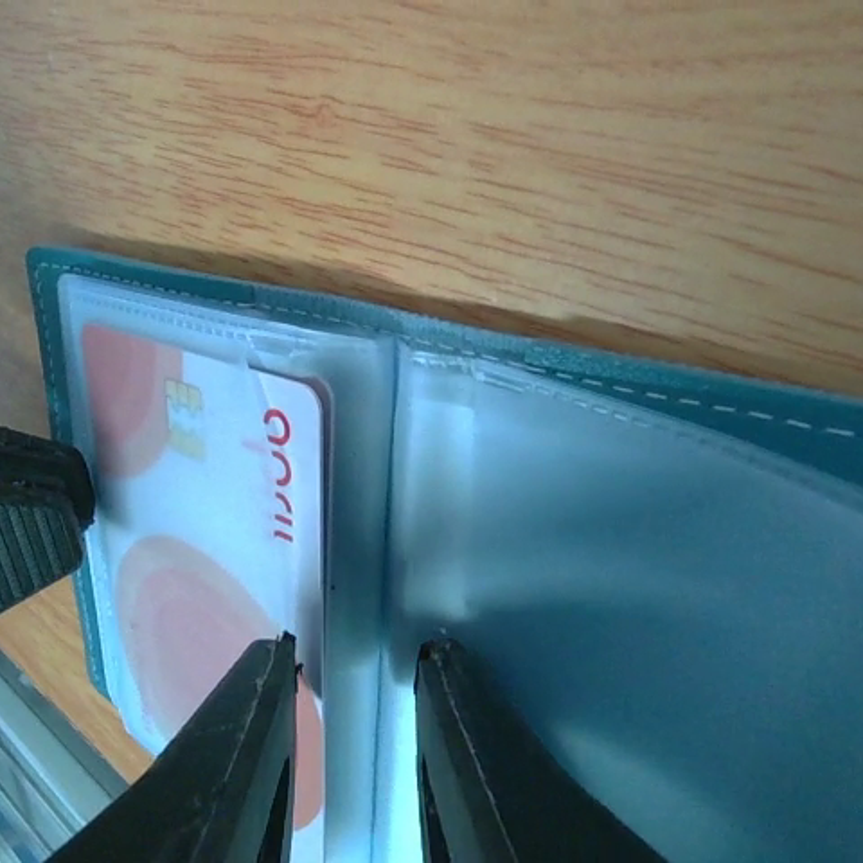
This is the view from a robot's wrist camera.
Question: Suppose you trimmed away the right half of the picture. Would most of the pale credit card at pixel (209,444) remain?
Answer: yes

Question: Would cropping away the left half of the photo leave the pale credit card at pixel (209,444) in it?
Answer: no

